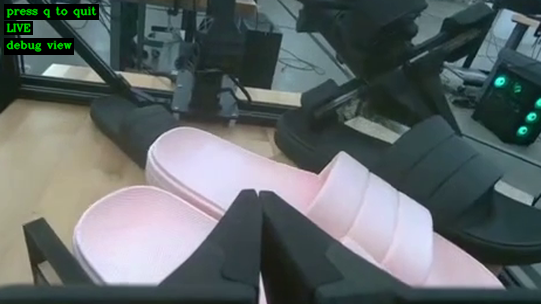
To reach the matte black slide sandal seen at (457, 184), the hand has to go right.
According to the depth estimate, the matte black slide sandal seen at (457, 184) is 26.9 cm from the camera.
